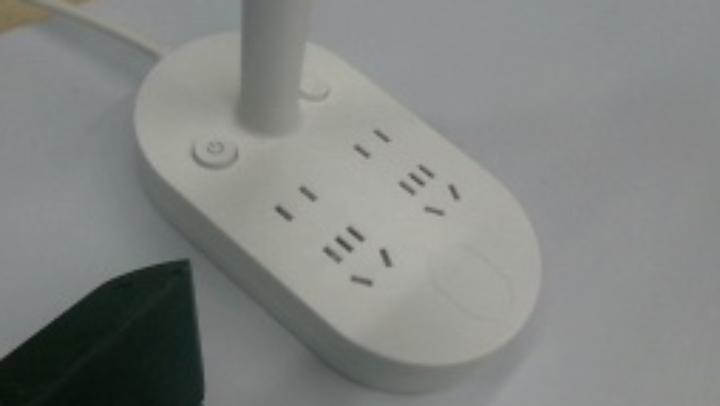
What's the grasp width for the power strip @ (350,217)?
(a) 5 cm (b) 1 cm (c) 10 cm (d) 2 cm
(c)
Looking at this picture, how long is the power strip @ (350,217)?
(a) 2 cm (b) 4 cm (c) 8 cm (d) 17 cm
(d)
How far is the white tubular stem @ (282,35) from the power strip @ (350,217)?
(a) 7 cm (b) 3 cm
(a)
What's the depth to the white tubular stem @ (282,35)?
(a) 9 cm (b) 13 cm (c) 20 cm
(c)
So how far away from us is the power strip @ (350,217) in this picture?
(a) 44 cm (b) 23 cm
(b)
